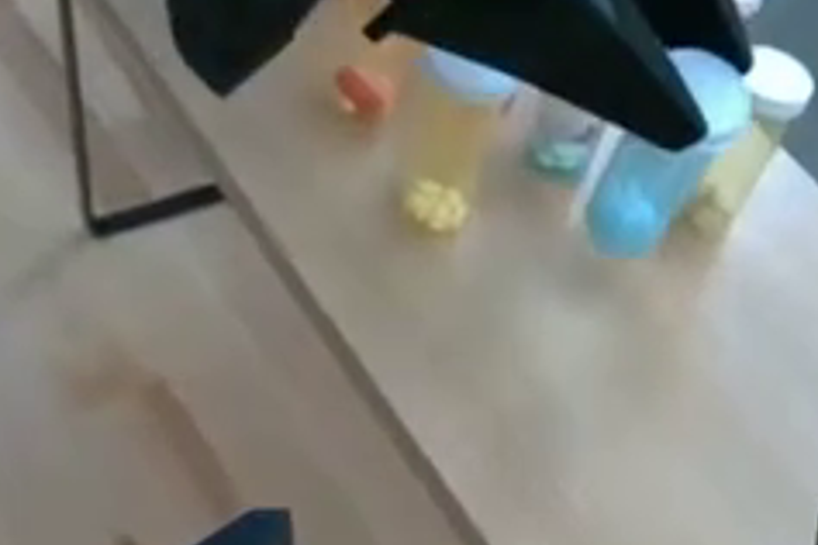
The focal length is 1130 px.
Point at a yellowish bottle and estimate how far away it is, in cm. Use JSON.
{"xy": [471, 112], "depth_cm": 31.9}
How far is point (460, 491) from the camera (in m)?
0.30
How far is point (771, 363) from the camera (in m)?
0.35
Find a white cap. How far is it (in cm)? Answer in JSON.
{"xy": [778, 77], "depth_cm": 33.7}
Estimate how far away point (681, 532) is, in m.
0.31
